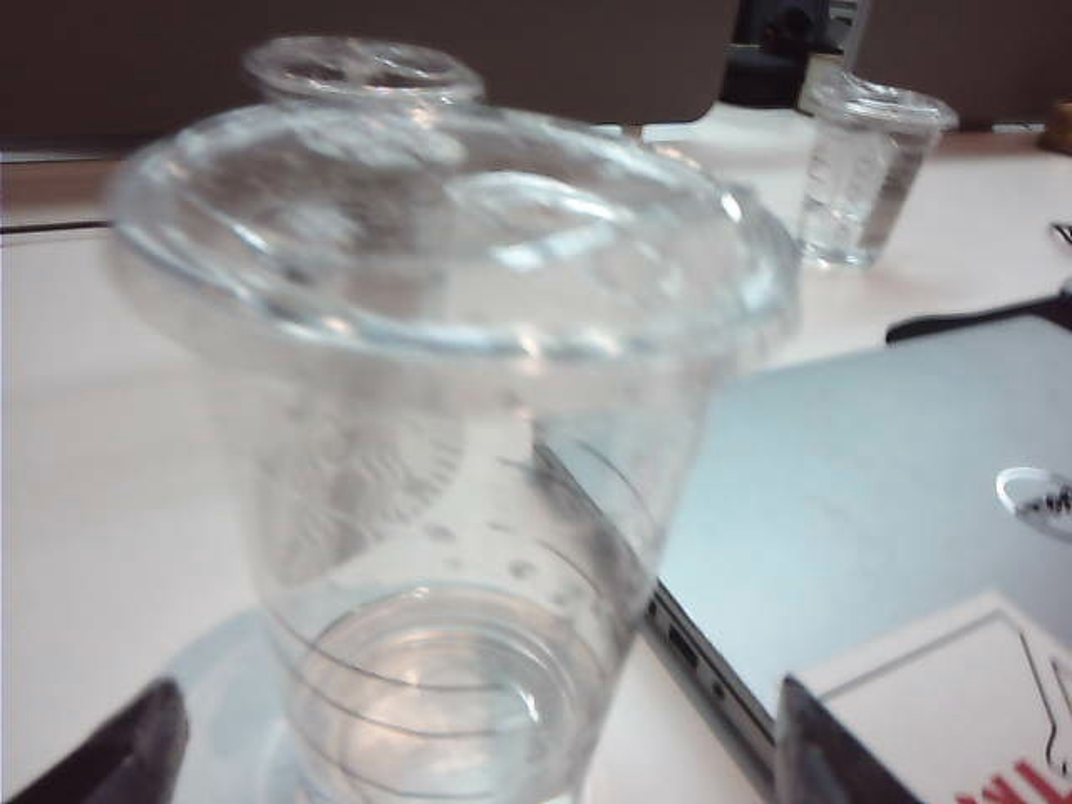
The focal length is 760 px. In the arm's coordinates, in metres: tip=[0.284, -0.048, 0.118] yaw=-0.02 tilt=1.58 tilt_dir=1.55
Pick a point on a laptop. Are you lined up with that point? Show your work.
Laptop: pixel (871, 486)
Spot straight below the gripper: below the image
Offset right in the image ≈ 0.129 m
Offset up in the image ≈ 0.166 m
Image right, in the arm's axes = (cos(yaw), sin(yaw)) = (cos(-0.02), sin(-0.02)) = (1.000, -0.020)
Image up, in the arm's axes = (-sin(yaw), cos(yaw)) = (0.020, 1.000)
Move = offset right · image right + offset up · image up = 0.129 · (1.000, -0.020) + 0.166 · (0.020, 1.000) = (0.132, 0.163) m
Target = tip + move = (0.284, -0.048) + (0.132, 0.163) = (0.416, 0.115) m
Length of the move = √(0.132² + 0.163²) = 0.210 m
Lined up (within 0.02 m)? 0.210 ≥ 0.02, so no
